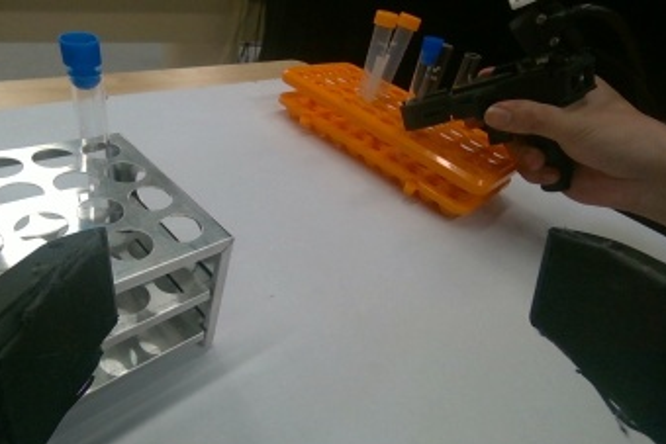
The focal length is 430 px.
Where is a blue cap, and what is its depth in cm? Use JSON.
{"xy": [77, 44], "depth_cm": 17.2}
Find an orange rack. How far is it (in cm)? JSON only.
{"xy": [449, 171], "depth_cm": 36.0}
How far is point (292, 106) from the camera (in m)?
0.463
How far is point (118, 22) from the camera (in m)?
1.515
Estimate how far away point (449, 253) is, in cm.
34.6
